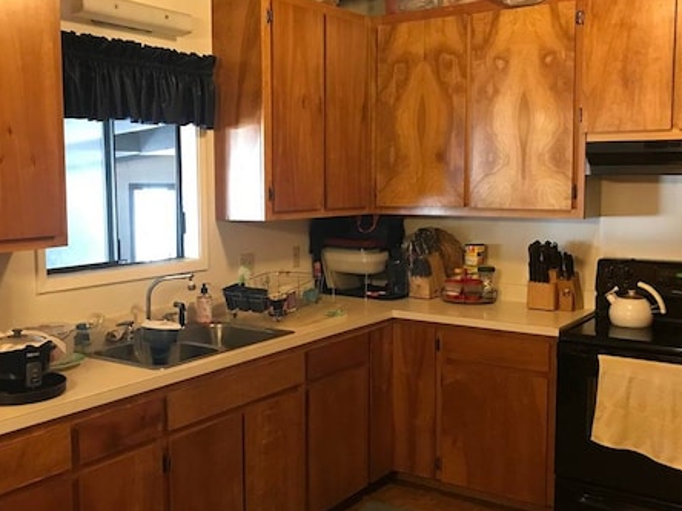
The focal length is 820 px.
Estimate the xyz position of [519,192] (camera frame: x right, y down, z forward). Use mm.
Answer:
(796, -281, 3729)

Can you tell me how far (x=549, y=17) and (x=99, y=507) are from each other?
8.73 feet

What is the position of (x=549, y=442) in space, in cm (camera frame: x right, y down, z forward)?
(88, 79, 353)

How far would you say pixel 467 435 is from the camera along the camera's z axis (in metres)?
3.73

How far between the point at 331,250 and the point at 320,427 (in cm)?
108

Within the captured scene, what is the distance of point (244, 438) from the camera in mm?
3006

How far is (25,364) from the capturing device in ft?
7.54

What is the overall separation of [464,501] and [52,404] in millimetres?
2195

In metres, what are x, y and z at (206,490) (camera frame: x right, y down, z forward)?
(-0.47, 0.82, 2.83)

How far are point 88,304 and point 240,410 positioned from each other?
72cm

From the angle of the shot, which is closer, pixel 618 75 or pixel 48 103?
pixel 48 103

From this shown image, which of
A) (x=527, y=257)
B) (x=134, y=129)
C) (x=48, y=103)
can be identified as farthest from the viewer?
(x=527, y=257)

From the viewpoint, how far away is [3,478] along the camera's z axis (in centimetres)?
215

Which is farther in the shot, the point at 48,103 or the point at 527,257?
the point at 527,257

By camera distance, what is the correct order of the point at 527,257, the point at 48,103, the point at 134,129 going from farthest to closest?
the point at 527,257 → the point at 134,129 → the point at 48,103

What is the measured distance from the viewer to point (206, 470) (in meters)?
2.83

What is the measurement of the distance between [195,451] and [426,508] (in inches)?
54.4

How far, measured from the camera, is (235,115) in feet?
11.5

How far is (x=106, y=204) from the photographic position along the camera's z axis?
3277 mm

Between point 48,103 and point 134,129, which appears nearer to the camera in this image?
point 48,103

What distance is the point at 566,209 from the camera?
363cm

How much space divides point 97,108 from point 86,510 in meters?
1.43

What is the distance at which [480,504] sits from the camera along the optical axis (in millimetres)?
3785
